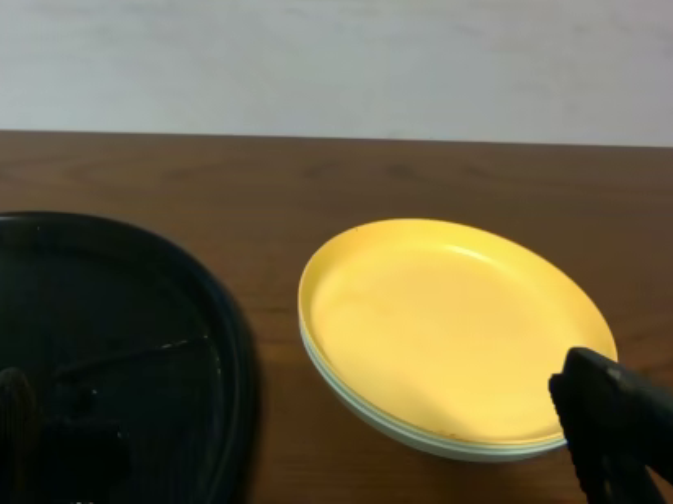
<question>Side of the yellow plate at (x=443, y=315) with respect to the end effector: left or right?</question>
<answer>Right, no doubt.</answer>
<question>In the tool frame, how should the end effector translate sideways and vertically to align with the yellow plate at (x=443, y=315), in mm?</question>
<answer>The gripper should go 105 millimetres to the right and 137 millimetres down.</answer>
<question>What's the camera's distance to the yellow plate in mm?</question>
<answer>Somewhere near 347 millimetres.</answer>
